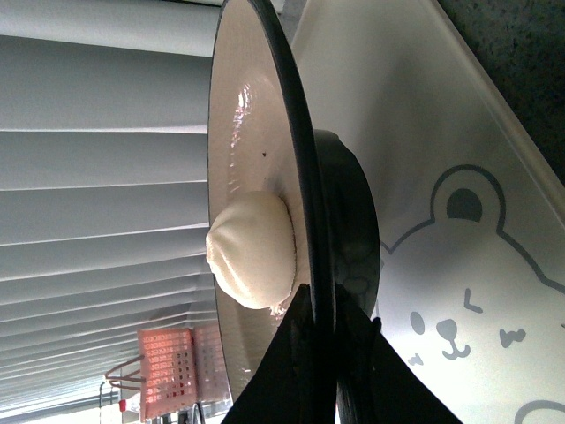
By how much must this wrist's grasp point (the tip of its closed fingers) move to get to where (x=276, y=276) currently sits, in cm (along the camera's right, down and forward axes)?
(-1.1, 0.6, 6.4)

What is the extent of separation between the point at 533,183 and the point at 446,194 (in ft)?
0.112

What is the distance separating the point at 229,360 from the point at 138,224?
418 millimetres

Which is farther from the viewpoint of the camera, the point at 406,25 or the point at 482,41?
the point at 406,25

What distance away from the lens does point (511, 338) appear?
11.4 centimetres

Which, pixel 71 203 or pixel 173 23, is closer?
pixel 173 23

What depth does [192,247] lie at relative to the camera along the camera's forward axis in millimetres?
737

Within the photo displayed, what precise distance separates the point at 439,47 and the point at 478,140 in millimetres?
42

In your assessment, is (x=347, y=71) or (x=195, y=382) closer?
(x=347, y=71)

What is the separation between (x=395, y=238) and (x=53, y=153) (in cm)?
41.7

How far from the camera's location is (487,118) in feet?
0.387

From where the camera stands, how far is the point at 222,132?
8.88 inches

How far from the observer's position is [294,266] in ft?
0.549

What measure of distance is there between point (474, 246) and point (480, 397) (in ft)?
0.180

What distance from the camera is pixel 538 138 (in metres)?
0.105

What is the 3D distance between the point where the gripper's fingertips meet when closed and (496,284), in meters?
0.067

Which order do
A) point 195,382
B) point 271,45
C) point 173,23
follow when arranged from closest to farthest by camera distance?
1. point 271,45
2. point 173,23
3. point 195,382

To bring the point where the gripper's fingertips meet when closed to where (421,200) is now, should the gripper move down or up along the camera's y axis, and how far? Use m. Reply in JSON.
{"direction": "up", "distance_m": 0.029}

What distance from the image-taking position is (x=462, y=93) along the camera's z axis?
4.99 inches

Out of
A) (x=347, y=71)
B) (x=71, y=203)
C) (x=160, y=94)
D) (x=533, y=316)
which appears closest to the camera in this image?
(x=533, y=316)

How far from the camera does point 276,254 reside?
6.42 inches

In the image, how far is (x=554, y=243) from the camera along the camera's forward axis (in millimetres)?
100

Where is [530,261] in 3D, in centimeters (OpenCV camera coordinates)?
(7.6, 1.4, 10.7)

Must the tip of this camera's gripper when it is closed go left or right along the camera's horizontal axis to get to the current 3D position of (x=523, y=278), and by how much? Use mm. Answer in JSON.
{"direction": "right", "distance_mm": 68}

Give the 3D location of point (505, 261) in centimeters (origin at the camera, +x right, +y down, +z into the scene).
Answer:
(7.3, 1.5, 11.5)

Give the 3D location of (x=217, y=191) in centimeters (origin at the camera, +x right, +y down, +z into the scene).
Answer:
(-4.7, -1.8, 25.5)

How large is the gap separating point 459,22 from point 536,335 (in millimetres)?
111
